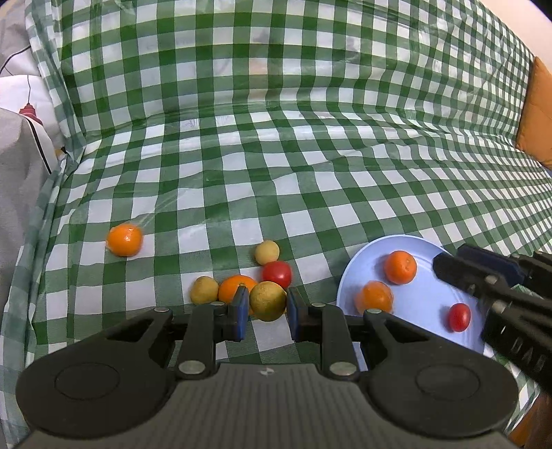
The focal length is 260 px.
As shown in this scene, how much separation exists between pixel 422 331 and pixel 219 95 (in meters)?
0.437

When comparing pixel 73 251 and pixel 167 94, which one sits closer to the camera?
pixel 73 251

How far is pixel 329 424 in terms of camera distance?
1.58 inches

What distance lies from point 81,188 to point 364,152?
44.1 centimetres

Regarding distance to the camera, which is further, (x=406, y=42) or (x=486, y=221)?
(x=406, y=42)

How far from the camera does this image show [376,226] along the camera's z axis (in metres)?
0.300

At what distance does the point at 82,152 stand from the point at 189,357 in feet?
1.345

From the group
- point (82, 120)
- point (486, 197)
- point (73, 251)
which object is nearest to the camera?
point (73, 251)

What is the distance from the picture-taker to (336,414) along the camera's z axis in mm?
43

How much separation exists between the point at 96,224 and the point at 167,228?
9.6 cm

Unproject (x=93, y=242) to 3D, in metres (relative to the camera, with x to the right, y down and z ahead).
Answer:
(-0.201, 0.014, 0.243)

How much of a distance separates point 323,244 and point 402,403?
0.800ft

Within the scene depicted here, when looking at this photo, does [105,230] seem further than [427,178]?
No

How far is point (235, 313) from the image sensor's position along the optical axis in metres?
0.101

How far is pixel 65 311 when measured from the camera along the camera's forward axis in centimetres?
19.1

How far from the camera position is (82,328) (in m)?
0.187

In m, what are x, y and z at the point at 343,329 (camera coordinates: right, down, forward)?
(0.025, 0.033, 0.079)

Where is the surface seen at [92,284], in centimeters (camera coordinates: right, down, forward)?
(-18.3, 5.7, 21.6)

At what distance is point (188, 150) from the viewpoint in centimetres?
35.4

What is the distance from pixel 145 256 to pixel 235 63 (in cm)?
33.2

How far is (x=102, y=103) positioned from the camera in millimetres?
323

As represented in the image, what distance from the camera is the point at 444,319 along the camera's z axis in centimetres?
23.0

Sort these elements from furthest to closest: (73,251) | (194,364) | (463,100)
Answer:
(463,100)
(73,251)
(194,364)
